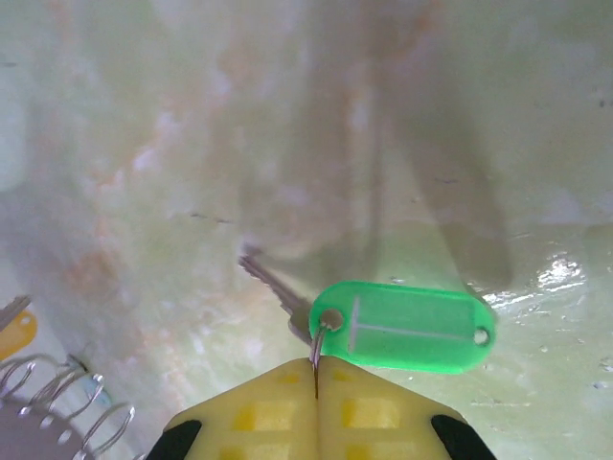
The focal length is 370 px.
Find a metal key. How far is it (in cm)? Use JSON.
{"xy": [273, 283], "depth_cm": 13.7}
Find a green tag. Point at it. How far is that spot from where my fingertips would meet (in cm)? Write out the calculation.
Where the fingertips would meet: pixel (316, 376), depth ≈ 9.3 cm
Green tag: pixel (402, 326), depth ≈ 10.4 cm
Forward = object depth − fingertip depth = 10.4 − 9.3 = 1.1 cm
Right of the fingertips ≈ 2.4 cm
Down from the fingertips ≈ -1.0 cm
Distance = √(forward² + right² + down²) = √(1.1² + 2.4² + (-1.0)²) = 2.8 cm
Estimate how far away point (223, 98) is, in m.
0.112
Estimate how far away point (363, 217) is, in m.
0.106
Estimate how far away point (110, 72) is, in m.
0.132
